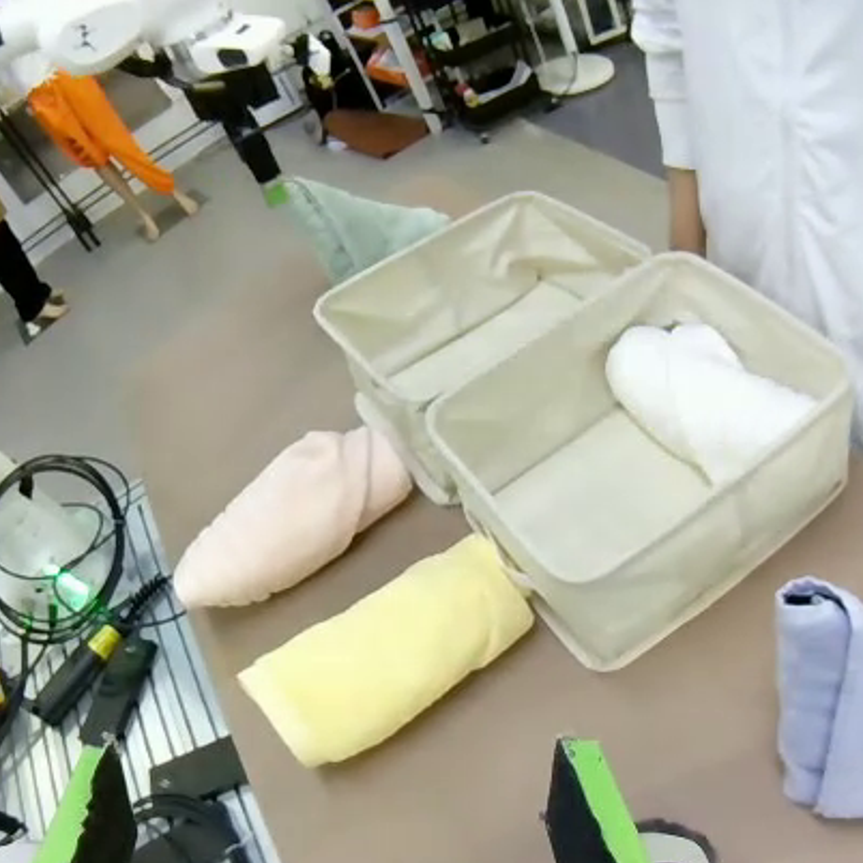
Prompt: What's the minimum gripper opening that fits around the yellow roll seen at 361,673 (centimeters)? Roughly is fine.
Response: 10 cm

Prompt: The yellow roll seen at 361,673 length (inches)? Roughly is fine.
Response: 8 in

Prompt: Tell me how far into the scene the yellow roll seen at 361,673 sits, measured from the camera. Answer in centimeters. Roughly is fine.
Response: 57 cm

